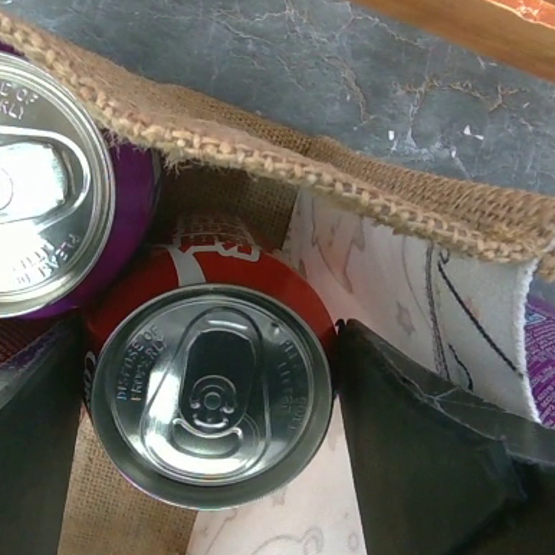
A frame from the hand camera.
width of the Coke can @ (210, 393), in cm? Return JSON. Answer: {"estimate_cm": 6.0}
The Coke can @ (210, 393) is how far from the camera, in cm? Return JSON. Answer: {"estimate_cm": 12.4}
